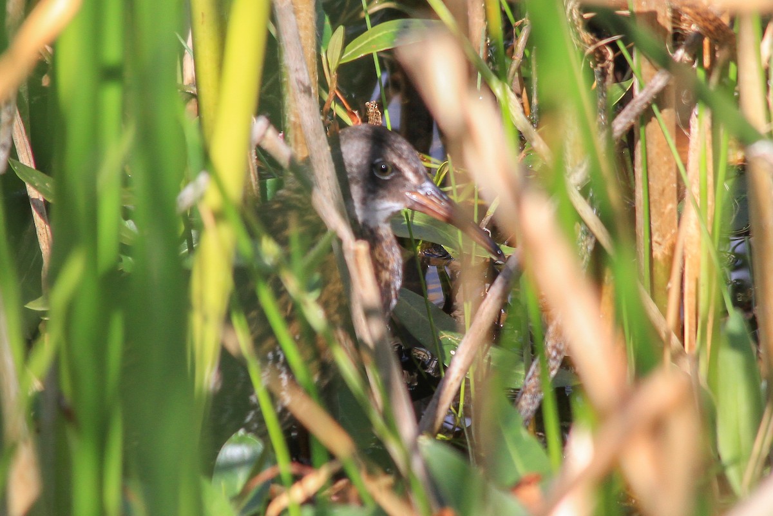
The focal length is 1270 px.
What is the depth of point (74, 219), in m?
0.307
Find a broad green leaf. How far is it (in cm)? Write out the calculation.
Pixel: (737, 398)
Edge pixels: (737, 310), (737, 493)
Size in the image = 493 - 310 = 183 px
Real size ≈ 6.0 cm
Distance from the camera = focal length · real size / size in the image = 1270 · 6.0 / 183 = 41.6 cm
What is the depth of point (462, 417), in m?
0.590
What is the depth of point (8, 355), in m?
0.338
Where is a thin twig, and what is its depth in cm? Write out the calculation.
Pixel: (470, 346)
Edge pixels: (424, 431), (518, 252)
Size in the image = √((518 - 424)² + (431 - 252)²) = 202 px
Real size ≈ 7.6 cm
Distance from the camera = focal length · real size / size in the image = 1270 · 7.6 / 202 = 47.8 cm
